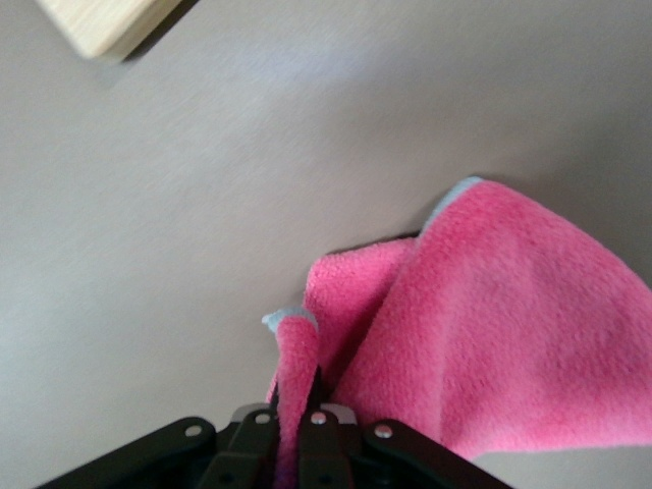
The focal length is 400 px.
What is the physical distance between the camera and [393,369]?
0.14 metres

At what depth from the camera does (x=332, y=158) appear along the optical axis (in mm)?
155

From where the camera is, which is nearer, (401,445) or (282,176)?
(401,445)

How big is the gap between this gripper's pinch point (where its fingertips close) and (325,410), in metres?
0.04

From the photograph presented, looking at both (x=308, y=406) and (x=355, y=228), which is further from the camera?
(x=355, y=228)

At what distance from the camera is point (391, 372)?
138 millimetres

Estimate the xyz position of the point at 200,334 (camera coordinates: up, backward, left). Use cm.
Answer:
(-4.3, -19.3, 6.3)

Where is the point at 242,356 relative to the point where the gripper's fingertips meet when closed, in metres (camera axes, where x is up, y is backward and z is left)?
(0.006, -0.029, 0.031)

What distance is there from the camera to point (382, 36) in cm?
13.9

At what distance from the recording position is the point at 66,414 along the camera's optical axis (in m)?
0.23

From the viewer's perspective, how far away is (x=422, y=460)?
98 mm

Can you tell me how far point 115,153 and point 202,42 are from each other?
6.1cm

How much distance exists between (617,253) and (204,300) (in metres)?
0.17

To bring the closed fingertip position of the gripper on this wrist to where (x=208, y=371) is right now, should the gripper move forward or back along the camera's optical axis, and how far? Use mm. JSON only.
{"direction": "forward", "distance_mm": 36}

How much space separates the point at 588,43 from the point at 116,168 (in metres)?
0.19

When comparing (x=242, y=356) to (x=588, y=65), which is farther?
(x=242, y=356)

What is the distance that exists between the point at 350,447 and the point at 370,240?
0.266 feet

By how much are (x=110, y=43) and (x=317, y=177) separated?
0.09 m

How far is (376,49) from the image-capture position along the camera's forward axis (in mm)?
141

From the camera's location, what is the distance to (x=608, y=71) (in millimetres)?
132

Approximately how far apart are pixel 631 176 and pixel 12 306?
0.29m

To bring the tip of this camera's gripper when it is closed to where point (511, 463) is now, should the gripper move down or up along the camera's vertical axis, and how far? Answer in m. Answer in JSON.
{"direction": "down", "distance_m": 0.043}

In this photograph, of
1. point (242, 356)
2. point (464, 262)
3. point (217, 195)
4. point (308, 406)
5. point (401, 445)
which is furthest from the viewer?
point (242, 356)

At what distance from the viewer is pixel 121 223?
17.9cm

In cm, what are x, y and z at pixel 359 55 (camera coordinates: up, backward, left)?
(6.9, -14.2, -1.1)

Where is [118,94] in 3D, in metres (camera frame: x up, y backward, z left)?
(0.062, -0.160, 0.086)

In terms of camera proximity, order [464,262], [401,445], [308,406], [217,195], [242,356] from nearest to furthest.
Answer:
1. [401,445]
2. [308,406]
3. [464,262]
4. [217,195]
5. [242,356]
